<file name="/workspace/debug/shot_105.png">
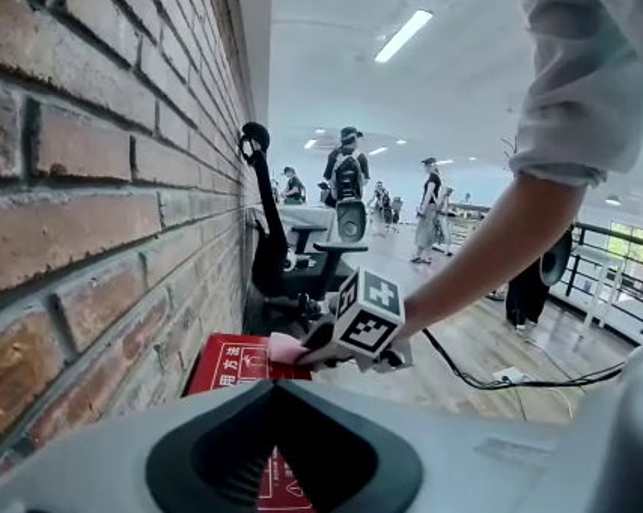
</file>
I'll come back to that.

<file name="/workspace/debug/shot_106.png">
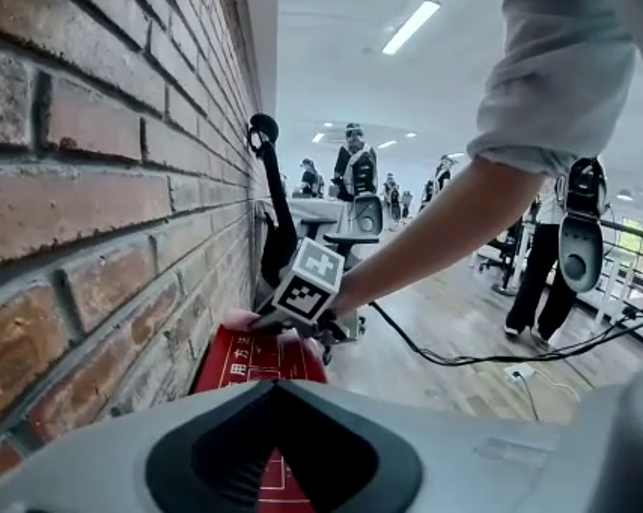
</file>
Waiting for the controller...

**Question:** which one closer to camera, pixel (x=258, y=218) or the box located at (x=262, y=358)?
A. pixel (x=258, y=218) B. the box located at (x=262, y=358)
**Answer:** B. the box located at (x=262, y=358)

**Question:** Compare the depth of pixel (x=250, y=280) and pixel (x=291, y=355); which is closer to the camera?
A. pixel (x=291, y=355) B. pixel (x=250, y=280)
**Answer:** A. pixel (x=291, y=355)

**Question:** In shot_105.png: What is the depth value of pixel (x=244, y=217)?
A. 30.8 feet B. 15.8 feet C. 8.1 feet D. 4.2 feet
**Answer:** D. 4.2 feet

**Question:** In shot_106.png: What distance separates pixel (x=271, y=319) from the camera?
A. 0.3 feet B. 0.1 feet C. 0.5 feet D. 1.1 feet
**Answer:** D. 1.1 feet

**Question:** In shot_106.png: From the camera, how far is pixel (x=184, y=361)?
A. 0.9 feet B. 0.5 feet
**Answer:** A. 0.9 feet

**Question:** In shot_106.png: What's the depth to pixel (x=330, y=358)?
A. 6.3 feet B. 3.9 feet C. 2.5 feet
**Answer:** B. 3.9 feet

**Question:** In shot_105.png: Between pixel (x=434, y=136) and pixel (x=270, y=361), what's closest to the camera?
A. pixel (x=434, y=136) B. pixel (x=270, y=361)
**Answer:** B. pixel (x=270, y=361)

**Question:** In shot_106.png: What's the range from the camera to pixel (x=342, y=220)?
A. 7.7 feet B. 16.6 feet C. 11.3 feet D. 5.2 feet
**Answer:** D. 5.2 feet

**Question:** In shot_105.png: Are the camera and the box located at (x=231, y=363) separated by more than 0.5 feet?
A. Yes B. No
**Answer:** A. Yes

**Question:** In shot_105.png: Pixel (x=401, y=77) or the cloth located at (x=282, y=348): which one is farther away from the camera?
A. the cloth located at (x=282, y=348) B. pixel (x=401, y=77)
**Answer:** B. pixel (x=401, y=77)

